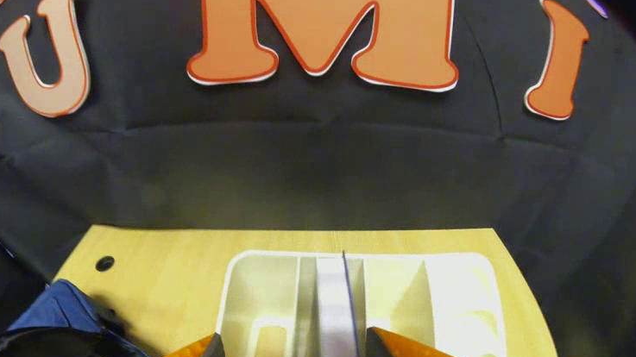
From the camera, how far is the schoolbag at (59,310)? Approximately 8.5 inches
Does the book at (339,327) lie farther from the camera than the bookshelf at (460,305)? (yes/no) No
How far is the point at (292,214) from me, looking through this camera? Approximately 20.6 inches
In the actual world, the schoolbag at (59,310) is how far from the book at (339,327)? Approximately 15.5 inches
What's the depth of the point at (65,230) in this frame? Approximately 18.3 inches
